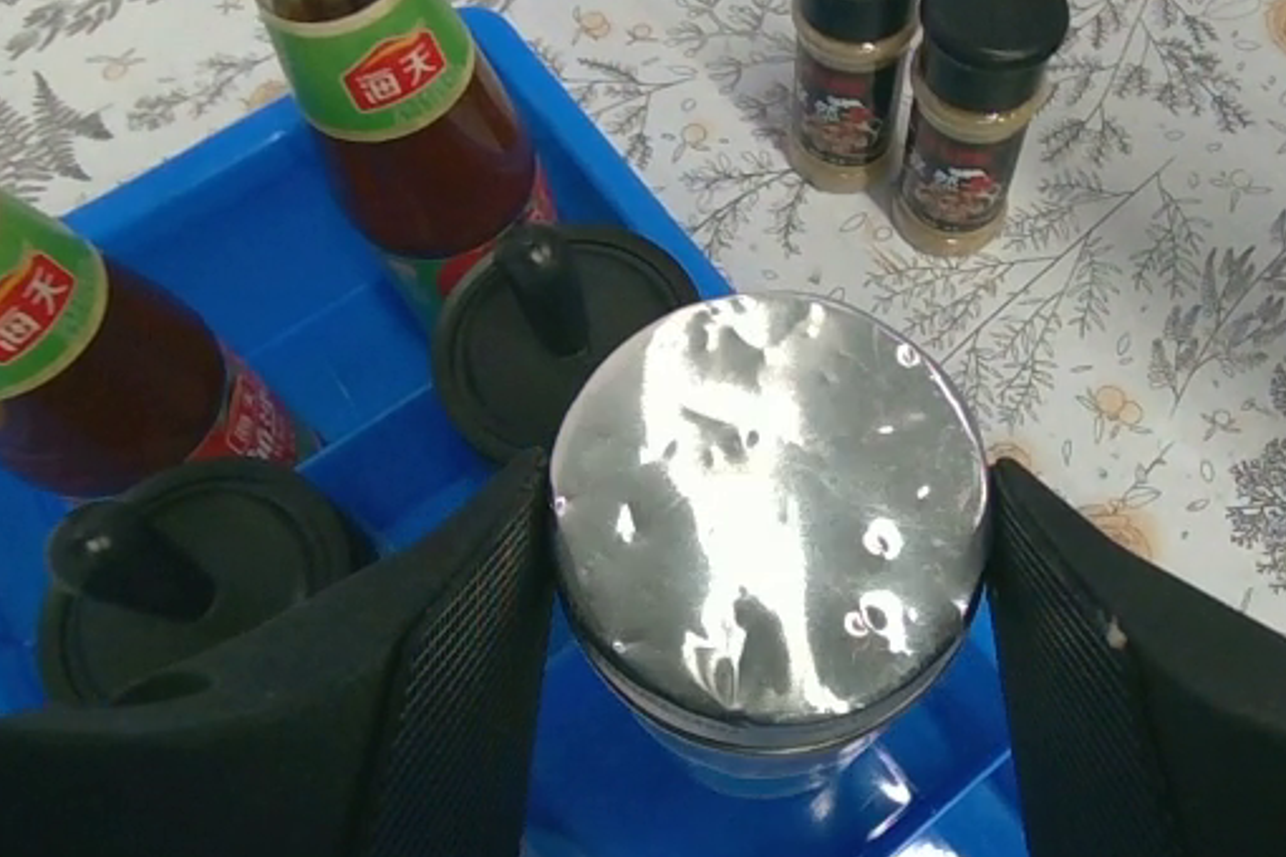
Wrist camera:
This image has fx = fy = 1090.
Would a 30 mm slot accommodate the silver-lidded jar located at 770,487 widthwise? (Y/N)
N.
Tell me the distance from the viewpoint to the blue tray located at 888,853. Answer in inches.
9.8 in.
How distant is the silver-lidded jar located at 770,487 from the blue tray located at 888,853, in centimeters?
About 16.0 cm apart.
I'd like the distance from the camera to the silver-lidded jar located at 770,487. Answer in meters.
I'd say 0.129 m.
